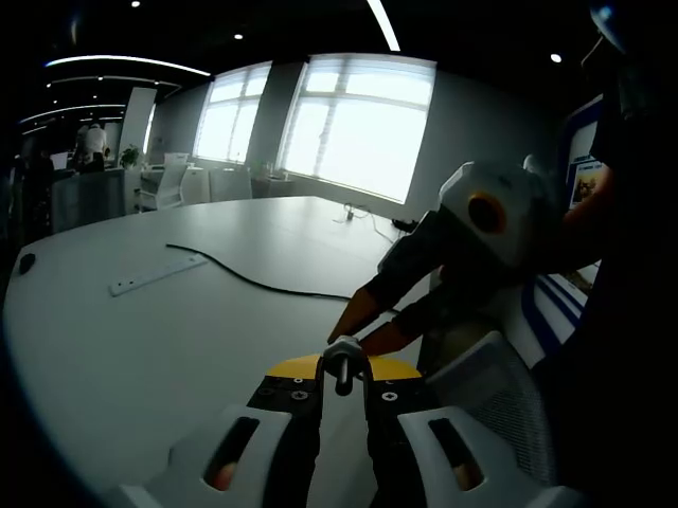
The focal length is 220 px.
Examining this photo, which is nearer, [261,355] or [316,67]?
[261,355]

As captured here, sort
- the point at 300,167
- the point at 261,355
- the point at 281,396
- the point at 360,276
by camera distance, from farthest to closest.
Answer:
the point at 300,167
the point at 360,276
the point at 261,355
the point at 281,396

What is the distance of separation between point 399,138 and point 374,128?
331mm

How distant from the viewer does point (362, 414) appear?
0.266 m

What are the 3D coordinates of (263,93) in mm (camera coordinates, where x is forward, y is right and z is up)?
(2763, -1286, 2636)

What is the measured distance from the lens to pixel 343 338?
128mm

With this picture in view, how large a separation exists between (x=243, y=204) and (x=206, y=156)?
12.175ft

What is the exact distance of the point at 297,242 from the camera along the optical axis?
85.0 cm

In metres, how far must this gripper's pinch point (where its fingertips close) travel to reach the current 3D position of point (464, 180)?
0.131

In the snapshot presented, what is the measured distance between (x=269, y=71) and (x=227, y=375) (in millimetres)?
4143

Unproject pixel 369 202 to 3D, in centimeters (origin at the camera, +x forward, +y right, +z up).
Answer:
(243.8, 29.5, 59.7)

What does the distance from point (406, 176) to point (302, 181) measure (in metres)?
1.310

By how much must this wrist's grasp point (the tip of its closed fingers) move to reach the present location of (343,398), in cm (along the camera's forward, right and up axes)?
(17.2, -0.2, -15.4)

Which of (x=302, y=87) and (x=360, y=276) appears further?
(x=302, y=87)

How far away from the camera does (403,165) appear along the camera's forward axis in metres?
2.260

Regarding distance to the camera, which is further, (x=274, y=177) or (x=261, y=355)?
(x=274, y=177)

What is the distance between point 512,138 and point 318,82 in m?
2.553

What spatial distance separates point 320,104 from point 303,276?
9.257 ft

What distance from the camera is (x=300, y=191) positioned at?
9.140 feet

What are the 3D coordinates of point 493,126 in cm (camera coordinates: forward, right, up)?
(161.0, 152.7, 131.9)

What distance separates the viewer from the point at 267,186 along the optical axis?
2509 millimetres

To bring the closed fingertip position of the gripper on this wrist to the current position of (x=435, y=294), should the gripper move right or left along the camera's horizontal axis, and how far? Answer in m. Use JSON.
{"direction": "right", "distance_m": 0.067}

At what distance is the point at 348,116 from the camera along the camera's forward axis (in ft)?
7.821

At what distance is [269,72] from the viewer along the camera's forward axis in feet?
8.631

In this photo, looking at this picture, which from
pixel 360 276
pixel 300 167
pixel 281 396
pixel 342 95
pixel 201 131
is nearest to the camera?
pixel 281 396

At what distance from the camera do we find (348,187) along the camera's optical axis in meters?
2.507

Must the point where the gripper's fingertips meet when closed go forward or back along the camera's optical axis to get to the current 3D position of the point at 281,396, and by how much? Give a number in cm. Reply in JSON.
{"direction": "back", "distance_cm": 4.6}
